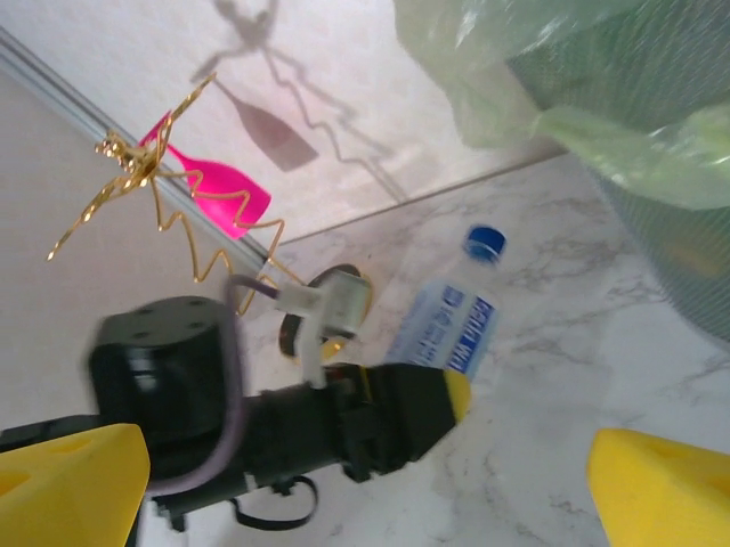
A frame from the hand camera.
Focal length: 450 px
Q1. To tap the blue cap seen at [485, 242] on the edge nearest to the gripper, which edge should the gripper aim for, right or left as seen by the camera?
A1. left

Q2. For 'the gripper does not have the blue-labelled bottle seen at [447, 329] on its ___ side' to be inaccurate in the camera view, which word goes in the blank, left or right?
A2. right

